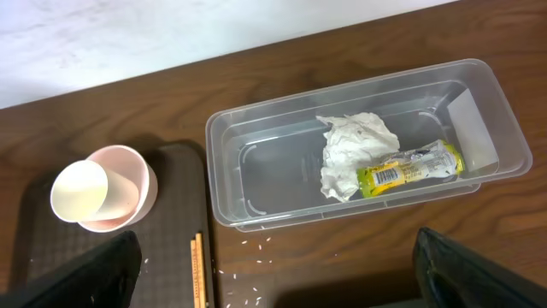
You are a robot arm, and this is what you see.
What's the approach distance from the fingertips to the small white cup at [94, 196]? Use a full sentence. The remaining forward travel before the fingers are even with the small white cup at [94, 196] is 8.3 inches.
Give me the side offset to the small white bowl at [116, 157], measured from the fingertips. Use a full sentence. The lateral move that lines the hand up with the small white bowl at [116, 157] is 8.9 inches to the left.
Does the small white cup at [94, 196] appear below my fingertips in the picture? No.
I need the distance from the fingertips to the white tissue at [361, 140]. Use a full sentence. The white tissue at [361, 140] sits 11.8 inches from the gripper's fingertips.
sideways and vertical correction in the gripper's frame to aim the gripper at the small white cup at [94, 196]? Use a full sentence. The gripper should go 8.6 inches to the left and 4.6 inches down.
